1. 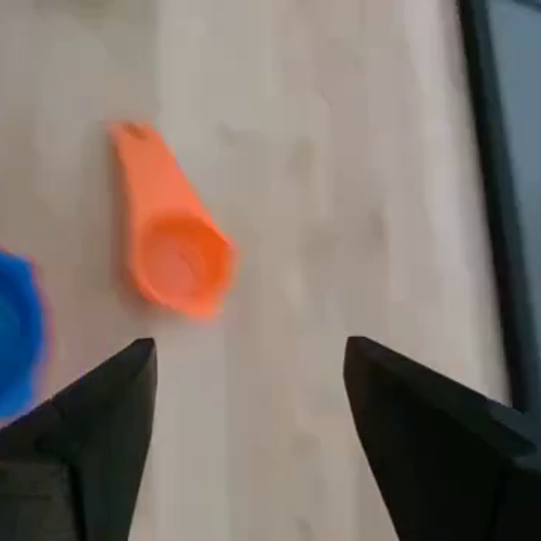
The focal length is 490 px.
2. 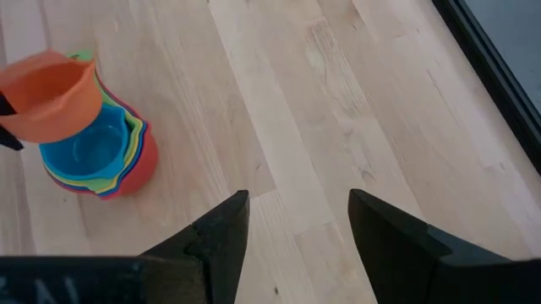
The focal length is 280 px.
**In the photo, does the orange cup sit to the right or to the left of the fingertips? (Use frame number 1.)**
left

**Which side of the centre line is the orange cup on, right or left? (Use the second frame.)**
left

